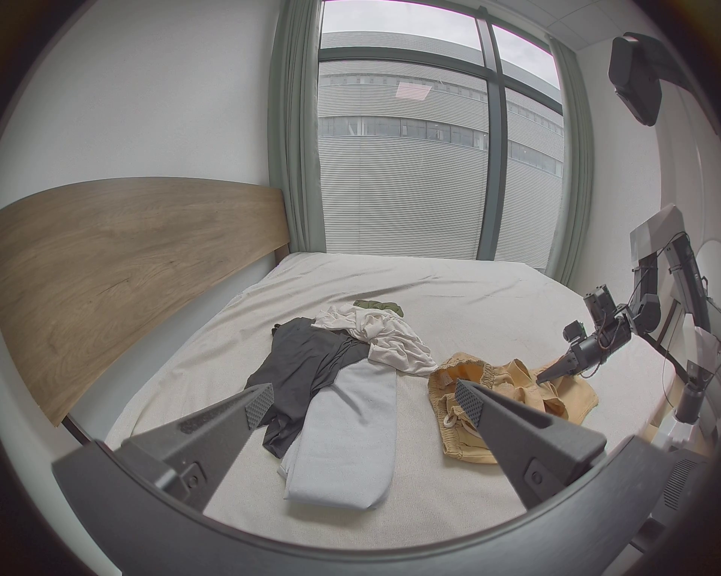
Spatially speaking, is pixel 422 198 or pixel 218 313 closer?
pixel 218 313

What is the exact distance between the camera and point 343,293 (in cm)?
78.2

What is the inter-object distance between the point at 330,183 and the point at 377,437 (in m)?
1.536

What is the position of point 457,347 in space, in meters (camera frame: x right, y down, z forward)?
(0.276, 0.167, 0.506)

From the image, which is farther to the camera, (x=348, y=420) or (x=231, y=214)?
(x=231, y=214)

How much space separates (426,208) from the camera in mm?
1427

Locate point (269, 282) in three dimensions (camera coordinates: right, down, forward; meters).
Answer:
(-0.425, -0.026, 0.860)

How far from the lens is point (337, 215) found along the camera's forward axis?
1.461 m

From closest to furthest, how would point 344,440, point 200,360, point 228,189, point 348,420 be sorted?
point 344,440 < point 348,420 < point 200,360 < point 228,189

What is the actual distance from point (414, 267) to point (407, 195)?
63.9 cm

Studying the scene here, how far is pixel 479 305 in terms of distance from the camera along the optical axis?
718mm

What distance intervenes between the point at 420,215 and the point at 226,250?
133.8cm

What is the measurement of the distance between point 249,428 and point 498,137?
1956 mm

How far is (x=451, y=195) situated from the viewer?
1.380 metres

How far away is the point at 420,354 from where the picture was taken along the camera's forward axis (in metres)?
0.449

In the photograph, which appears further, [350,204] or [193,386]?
[350,204]

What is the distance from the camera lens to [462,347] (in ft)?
1.644

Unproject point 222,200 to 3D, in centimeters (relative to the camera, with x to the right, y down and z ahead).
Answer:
(-56.0, -35.9, 64.7)

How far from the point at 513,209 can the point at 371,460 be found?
1.875 meters

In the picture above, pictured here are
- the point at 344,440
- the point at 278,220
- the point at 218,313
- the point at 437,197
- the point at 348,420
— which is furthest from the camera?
the point at 437,197

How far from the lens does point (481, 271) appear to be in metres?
1.128

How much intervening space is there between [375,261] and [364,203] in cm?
51.3

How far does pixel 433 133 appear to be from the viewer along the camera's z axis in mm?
1190
